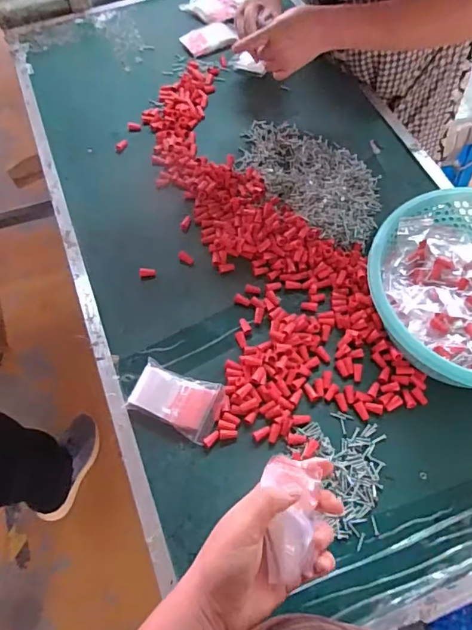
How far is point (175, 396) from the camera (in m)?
0.597
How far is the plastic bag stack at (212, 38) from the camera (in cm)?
93.6
